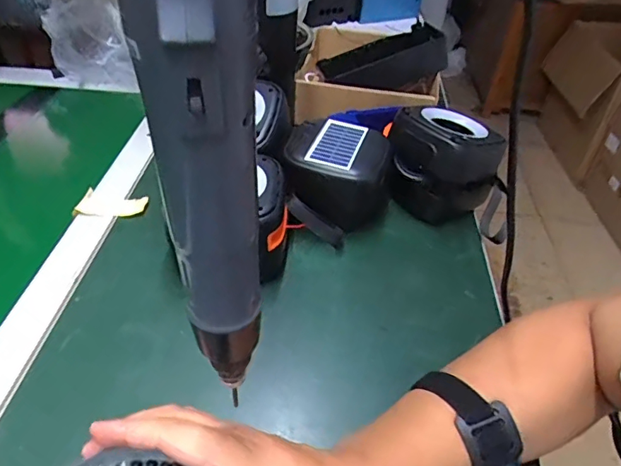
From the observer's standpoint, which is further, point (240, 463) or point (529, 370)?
point (529, 370)

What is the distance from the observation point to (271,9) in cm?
53.8

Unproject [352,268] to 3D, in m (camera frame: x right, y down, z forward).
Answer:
(0.042, 0.036, 0.499)

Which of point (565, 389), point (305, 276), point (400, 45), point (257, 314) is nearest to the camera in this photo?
point (257, 314)

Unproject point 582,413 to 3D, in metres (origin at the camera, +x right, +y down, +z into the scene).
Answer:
(0.179, 0.119, 0.328)

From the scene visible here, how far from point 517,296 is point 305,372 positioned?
49.04 inches

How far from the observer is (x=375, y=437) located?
0.321 meters

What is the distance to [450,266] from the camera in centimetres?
51.4

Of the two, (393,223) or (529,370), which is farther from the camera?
(393,223)

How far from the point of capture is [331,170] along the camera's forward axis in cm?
48.9

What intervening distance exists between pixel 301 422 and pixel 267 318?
106 mm

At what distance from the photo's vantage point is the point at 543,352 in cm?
32.9

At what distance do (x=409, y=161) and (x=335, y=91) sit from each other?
0.189 metres

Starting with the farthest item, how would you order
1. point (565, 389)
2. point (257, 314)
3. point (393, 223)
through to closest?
point (393, 223) > point (565, 389) > point (257, 314)

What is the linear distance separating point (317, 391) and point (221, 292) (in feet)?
0.743

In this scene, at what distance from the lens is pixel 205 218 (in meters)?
0.173

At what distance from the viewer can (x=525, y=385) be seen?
321 mm

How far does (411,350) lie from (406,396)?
0.078 meters

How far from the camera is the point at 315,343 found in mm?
438

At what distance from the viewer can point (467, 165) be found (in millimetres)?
507

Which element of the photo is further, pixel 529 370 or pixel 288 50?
pixel 288 50

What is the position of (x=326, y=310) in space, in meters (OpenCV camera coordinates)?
(0.015, 0.072, 0.463)

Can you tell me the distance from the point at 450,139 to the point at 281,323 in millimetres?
246
